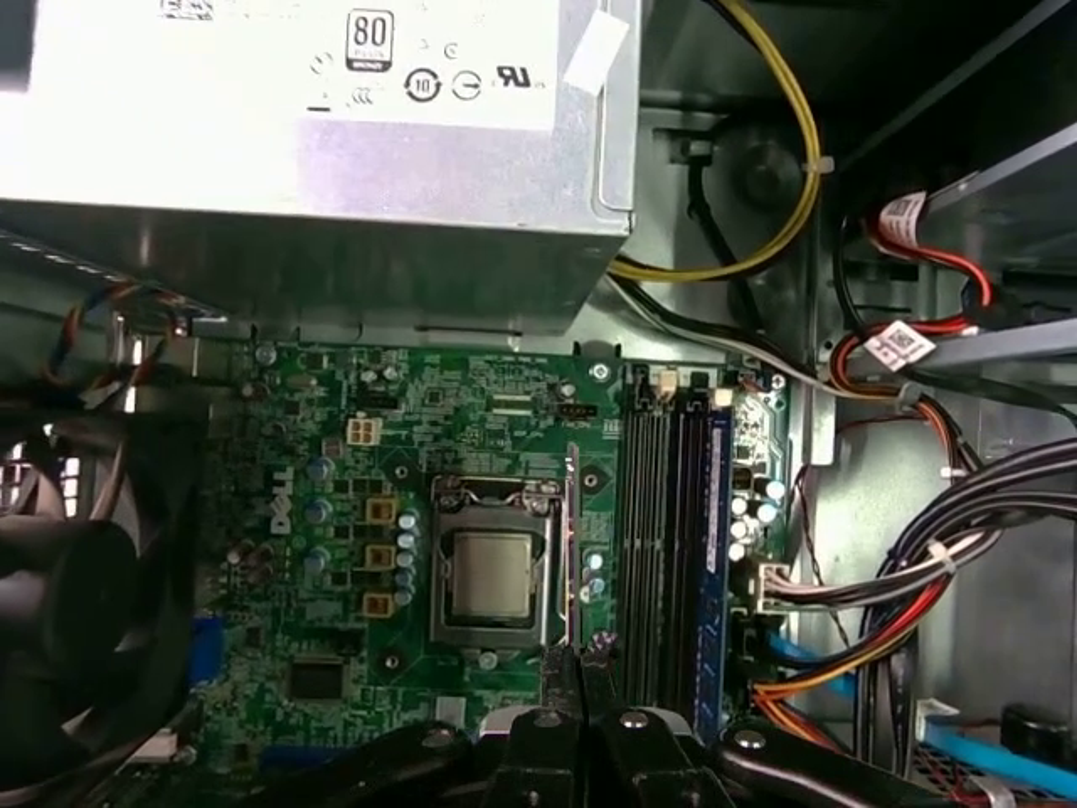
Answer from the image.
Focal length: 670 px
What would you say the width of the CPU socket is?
4.6 cm.
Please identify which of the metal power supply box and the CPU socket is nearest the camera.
The metal power supply box.
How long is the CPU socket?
6.6 cm.
